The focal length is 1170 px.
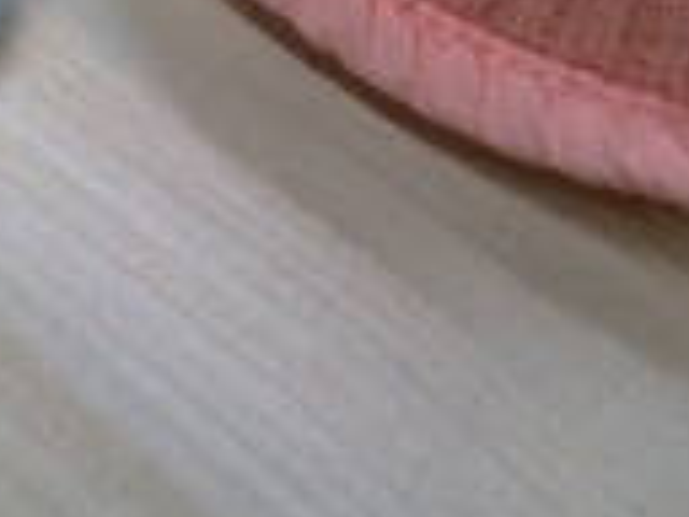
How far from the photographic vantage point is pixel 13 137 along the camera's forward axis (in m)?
0.12

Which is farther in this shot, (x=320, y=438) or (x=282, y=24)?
(x=282, y=24)

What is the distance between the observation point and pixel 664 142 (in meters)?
0.11

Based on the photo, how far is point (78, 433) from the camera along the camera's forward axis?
0.10m

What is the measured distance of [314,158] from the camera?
12.0cm

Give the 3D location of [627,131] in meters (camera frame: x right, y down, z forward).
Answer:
(0.024, -0.011, 0.108)

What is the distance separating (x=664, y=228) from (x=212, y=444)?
0.164 feet

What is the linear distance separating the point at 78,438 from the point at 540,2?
0.06 metres

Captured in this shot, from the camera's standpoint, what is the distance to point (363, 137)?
122 mm

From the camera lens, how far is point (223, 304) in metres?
0.11

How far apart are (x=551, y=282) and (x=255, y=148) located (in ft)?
0.10

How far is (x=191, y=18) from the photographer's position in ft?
0.42

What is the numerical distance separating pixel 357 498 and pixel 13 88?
5.6 centimetres

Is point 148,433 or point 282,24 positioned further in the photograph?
point 282,24

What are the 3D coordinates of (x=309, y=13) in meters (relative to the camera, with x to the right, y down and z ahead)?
(-0.004, -0.024, 0.116)

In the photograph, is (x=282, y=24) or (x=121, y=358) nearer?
(x=121, y=358)

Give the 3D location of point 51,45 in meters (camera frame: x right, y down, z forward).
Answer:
(-0.032, -0.023, 0.124)

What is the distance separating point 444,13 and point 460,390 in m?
0.04

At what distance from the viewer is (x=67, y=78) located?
0.400 ft

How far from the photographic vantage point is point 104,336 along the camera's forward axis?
108 mm

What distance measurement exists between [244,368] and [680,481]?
4.0 cm
